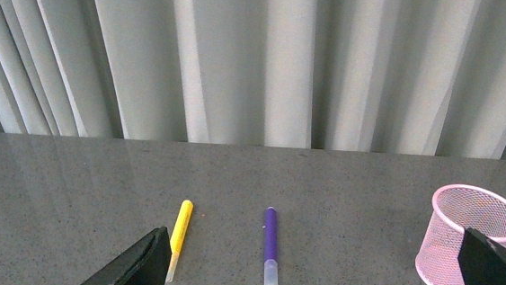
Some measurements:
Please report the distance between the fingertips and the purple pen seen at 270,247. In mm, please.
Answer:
About 343 millimetres straight-line.
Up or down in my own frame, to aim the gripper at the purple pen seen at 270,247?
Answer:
It's down.
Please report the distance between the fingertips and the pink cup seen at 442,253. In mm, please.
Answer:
About 329 millimetres straight-line.
